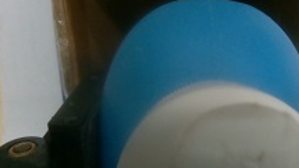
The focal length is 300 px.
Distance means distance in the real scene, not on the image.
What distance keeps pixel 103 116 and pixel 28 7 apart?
233 mm

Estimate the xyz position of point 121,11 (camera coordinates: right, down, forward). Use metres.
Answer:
(-0.020, -0.053, 0.219)

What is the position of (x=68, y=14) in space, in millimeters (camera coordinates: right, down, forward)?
(-31, -27, 116)

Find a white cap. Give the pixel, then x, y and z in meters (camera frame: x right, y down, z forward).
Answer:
(226,164), at (0.014, 0.015, 0.055)

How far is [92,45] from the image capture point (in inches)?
5.58

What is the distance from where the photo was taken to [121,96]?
0.252ft

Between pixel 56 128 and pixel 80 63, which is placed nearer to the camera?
pixel 56 128

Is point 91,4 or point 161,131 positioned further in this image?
point 91,4

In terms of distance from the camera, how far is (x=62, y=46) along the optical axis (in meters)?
0.113

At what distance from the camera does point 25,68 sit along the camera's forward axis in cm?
28.6

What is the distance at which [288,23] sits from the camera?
124mm

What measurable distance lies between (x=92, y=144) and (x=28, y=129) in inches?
9.56

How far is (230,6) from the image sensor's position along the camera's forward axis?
0.261 ft

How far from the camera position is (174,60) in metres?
0.071

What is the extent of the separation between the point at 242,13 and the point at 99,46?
91 mm

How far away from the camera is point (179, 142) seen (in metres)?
0.057

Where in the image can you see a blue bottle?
[205, 71]

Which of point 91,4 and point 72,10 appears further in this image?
point 91,4

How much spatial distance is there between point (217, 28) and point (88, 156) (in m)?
0.045
